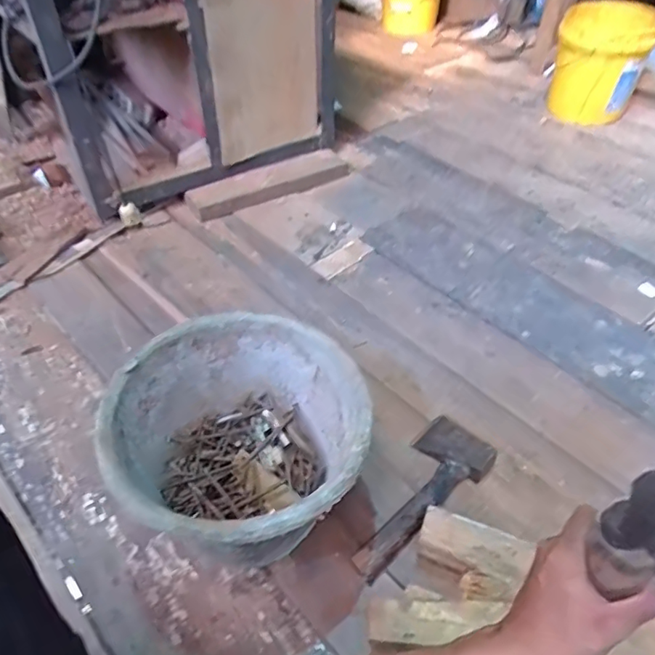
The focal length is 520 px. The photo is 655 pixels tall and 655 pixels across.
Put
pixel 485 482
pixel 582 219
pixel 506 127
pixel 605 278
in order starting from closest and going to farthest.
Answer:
pixel 485 482 < pixel 605 278 < pixel 582 219 < pixel 506 127

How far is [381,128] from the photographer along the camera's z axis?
147.3cm

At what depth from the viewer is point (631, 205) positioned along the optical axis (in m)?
1.226

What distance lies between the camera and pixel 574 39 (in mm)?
1376

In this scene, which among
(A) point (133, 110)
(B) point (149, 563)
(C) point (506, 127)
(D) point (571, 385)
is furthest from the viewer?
(C) point (506, 127)

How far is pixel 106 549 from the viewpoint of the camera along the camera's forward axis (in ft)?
2.122

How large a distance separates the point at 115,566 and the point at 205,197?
75.7 centimetres

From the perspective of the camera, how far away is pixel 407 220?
3.787 feet

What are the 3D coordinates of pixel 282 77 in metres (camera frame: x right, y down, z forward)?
(-0.096, -0.530, 1.099)

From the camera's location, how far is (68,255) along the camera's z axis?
1.004 meters

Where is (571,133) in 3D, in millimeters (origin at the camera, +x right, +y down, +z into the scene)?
(689, -547, 1468)

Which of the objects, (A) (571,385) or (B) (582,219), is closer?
(A) (571,385)

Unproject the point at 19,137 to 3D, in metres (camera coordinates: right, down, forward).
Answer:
(-0.711, -0.439, 1.199)

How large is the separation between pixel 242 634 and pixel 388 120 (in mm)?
1345

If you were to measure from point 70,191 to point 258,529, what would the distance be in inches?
37.37

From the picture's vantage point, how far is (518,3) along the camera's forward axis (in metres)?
1.923

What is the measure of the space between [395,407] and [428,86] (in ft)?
4.054

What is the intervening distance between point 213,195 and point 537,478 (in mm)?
836

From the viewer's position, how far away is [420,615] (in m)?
0.535

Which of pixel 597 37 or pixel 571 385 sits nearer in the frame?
pixel 571 385

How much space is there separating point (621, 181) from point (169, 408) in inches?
48.58

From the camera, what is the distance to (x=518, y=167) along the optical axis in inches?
51.05

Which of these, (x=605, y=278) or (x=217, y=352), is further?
(x=605, y=278)
